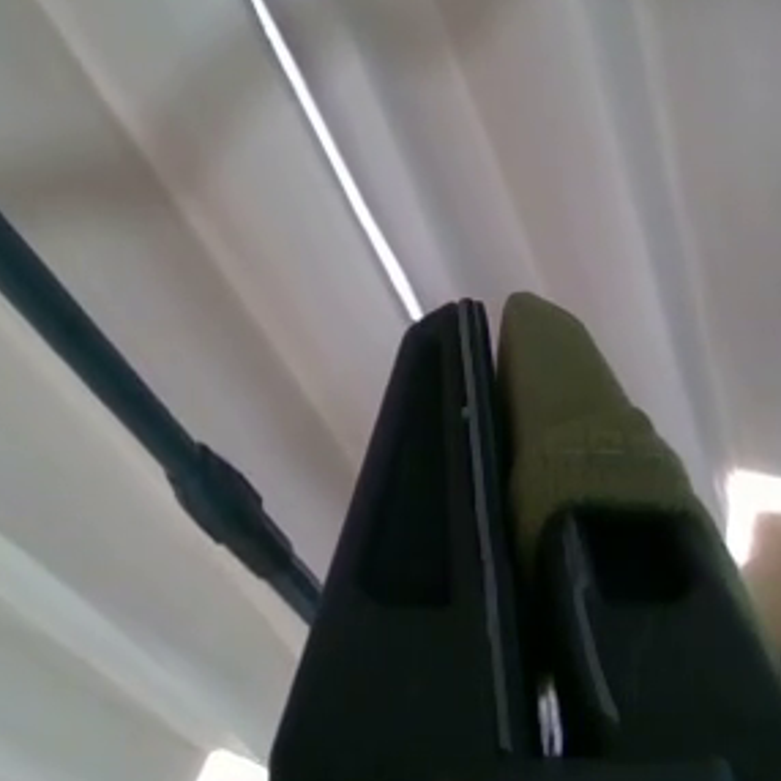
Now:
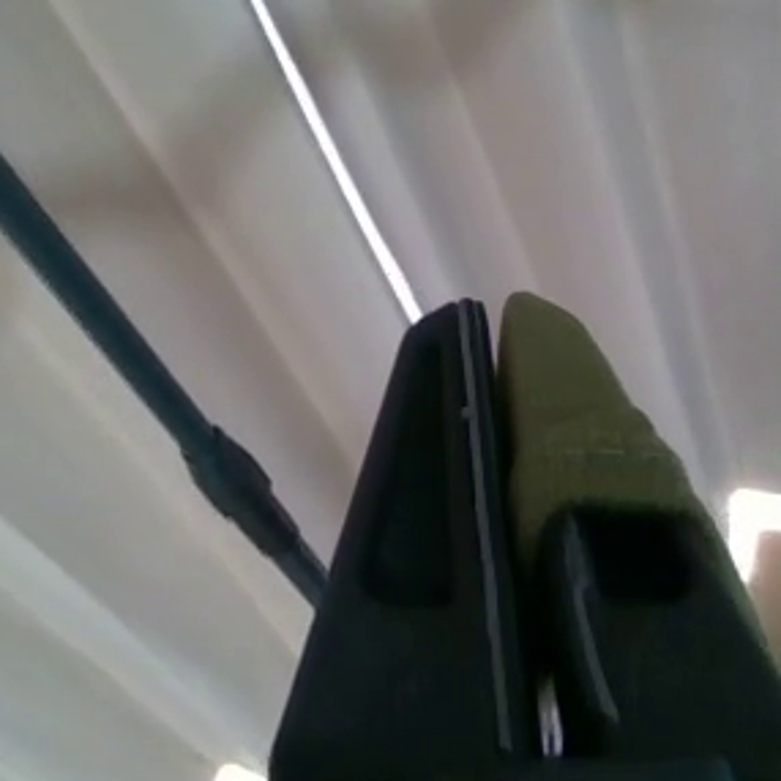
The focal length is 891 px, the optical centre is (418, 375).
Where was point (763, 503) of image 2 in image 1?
[761, 486]
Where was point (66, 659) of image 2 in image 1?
[50, 653]
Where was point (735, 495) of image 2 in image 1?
[734, 477]
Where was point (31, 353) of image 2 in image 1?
[5, 347]
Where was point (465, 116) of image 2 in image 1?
[466, 94]
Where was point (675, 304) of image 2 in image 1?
[680, 288]
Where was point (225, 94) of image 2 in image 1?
[209, 71]
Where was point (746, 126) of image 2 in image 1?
[760, 104]
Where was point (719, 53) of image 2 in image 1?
[735, 26]
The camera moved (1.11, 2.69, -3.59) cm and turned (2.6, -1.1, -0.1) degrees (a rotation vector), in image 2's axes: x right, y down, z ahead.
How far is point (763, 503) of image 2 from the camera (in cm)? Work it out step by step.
In image 1: (761, 486)
Lens distortion: small
With the camera's turn undone = (761, 486) rotated by (-2.6, 1.1, 0.1) degrees = (783, 529)
Parallax in y = 529 − 503 = 26 px
Pixels from centre = 529 − 375 = 154 px
Depth = (focal length × move down − pixels from centre × move ahead) / parallax = (891 × 2.69 − 154 × (-3.59)) / 26 = (2396.79 − (-552.86)) / 26 = 2949.65 / 26 = 113.4 cm
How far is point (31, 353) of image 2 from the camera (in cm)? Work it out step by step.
In image 1: (5, 347)
Lens distortion: small
With the camera's turn undone = (5, 347) rotated by (-2.6, 1.1, 0.1) degrees = (26, 387)
Parallax in y = 387 − 353 = 34 px
Pixels from centre = 387 − 375 = 12 px
Depth = (focal length × move down − pixels from centre × move ahead) / parallax = (891 × 2.69 − 12 × (-3.59)) / 34 = (2396.79 − (-43.08)) / 34 = 2439.87 / 34 = 71.8 cm
